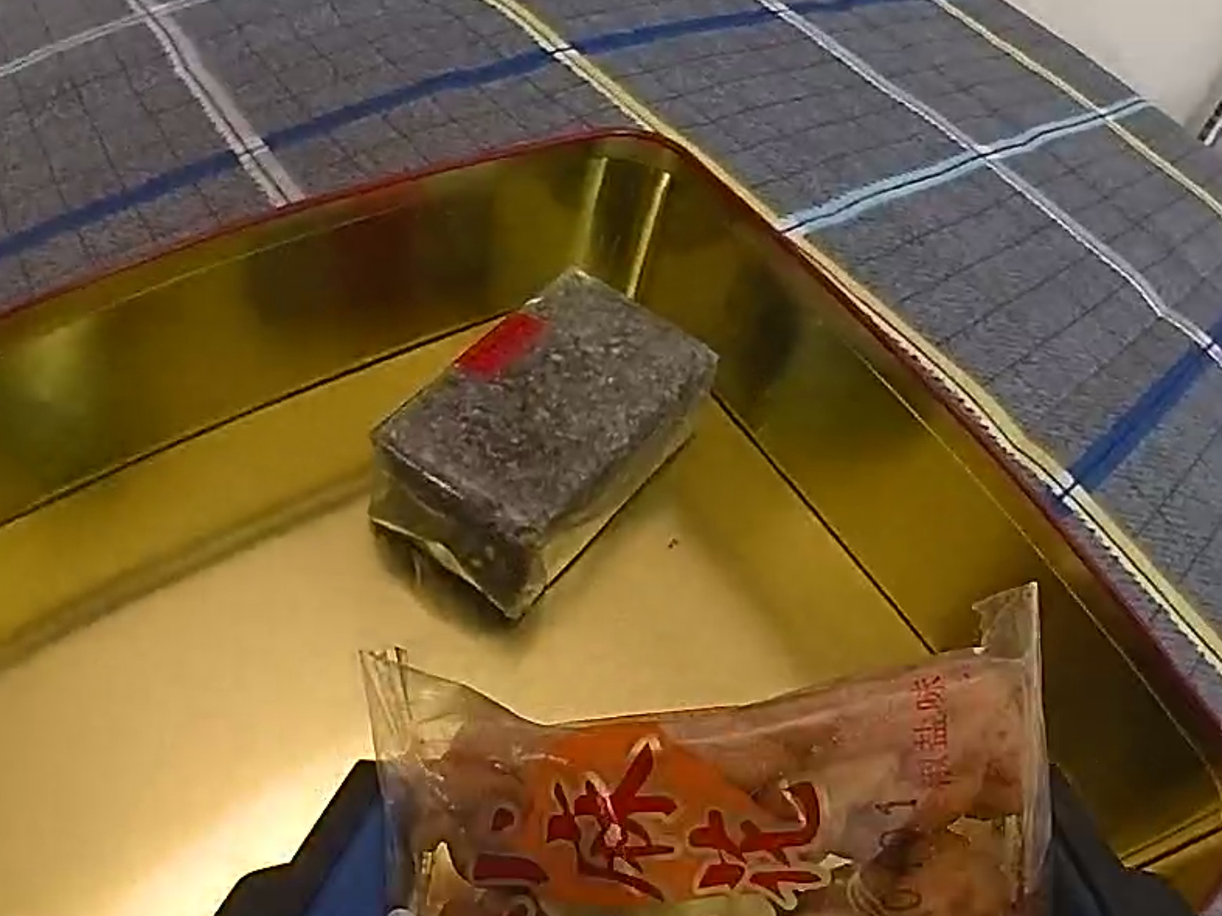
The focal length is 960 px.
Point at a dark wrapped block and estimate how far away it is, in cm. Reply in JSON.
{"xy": [545, 443], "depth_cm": 16.1}
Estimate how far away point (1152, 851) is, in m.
0.144
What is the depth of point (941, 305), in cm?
25.7
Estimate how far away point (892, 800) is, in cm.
9.8
